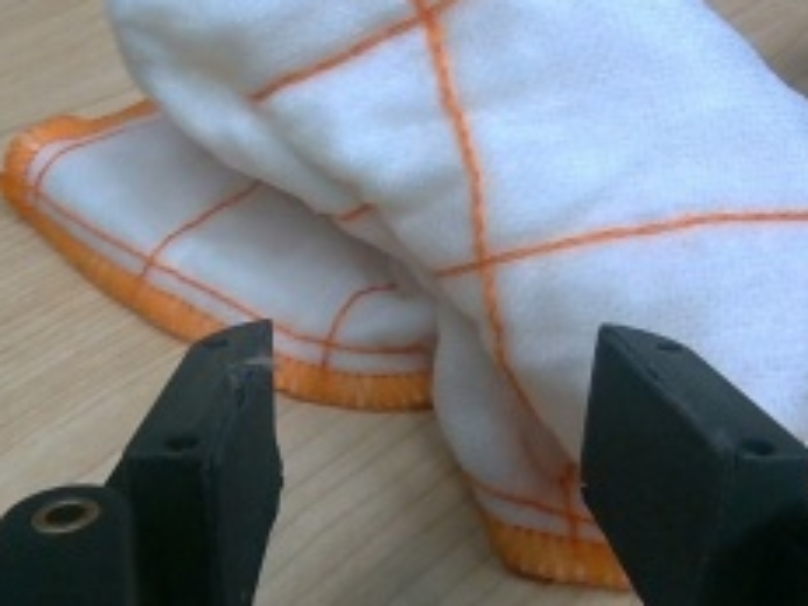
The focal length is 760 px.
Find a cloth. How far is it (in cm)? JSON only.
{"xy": [470, 155], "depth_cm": 11.8}
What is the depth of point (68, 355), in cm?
15.7
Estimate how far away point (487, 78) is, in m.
0.12
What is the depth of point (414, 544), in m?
0.14
